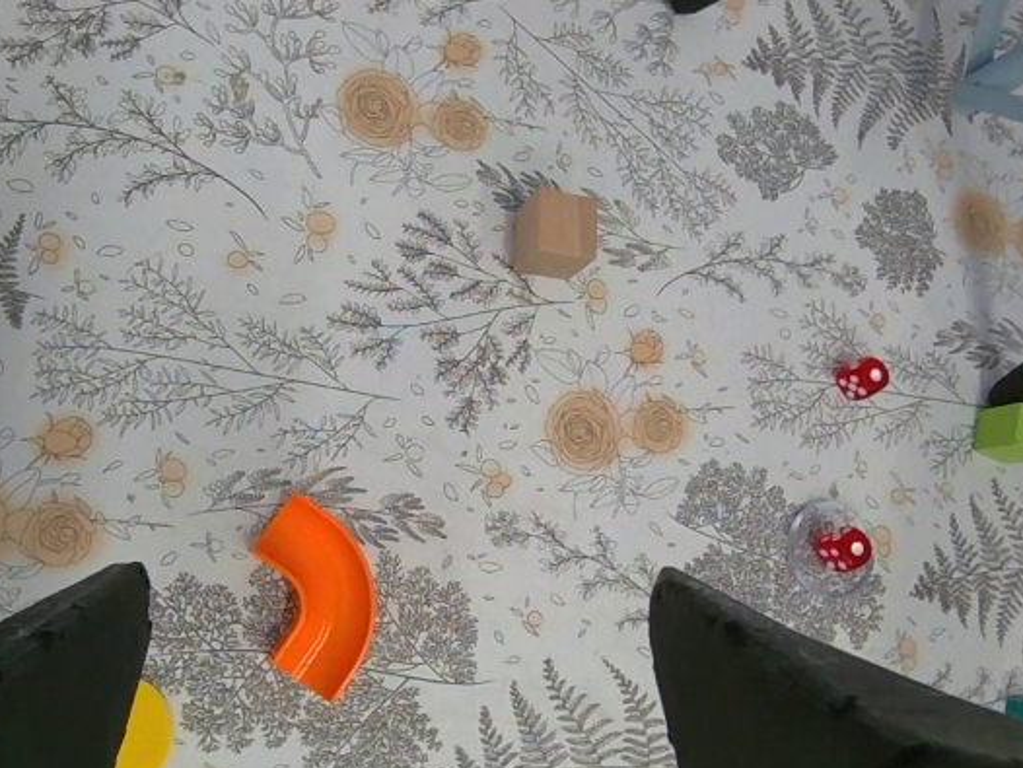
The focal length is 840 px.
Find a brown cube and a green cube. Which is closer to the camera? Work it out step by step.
Brown cube: pixel (557, 214), depth ~ 38.0 cm
Green cube: pixel (1016, 426), depth ~ 44.2 cm
Comparison: 38.0 < 44.2
Closer to the camera: brown cube
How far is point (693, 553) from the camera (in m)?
0.411
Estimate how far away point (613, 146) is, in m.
0.426
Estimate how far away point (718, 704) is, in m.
0.114
